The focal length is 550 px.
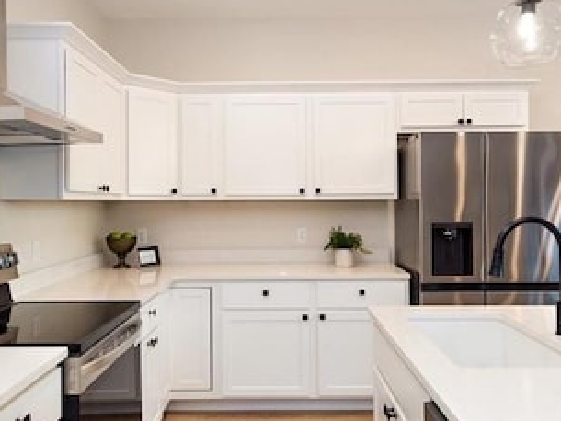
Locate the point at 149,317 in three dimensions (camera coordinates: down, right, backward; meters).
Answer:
(0.58, -0.71, -3.01)

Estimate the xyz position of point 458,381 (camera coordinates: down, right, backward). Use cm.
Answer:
(42, 44, -138)

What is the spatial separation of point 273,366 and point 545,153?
2.20 meters

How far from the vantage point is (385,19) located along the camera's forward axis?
4.24 metres

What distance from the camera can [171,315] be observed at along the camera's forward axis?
358 cm

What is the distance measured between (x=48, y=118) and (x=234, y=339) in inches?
80.0

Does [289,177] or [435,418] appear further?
[289,177]

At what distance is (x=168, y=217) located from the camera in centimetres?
426

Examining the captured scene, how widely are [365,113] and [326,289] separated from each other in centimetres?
127

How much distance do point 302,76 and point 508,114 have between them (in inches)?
60.0

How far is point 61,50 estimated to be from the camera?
8.62 ft

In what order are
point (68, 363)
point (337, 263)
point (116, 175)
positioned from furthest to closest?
point (337, 263), point (116, 175), point (68, 363)

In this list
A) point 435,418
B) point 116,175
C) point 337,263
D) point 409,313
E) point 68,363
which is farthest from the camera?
point 337,263

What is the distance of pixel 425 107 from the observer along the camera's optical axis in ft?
12.6

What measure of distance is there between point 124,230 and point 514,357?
119 inches

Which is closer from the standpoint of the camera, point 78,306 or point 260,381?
point 78,306

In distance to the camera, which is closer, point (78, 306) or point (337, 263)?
point (78, 306)

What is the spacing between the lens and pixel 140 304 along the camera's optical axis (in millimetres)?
2622

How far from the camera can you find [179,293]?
3622mm

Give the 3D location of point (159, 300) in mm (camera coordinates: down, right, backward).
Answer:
(528, -717, -3260)

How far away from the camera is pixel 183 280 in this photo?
358 cm

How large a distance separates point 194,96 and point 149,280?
1.35 meters

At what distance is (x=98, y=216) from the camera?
403 centimetres
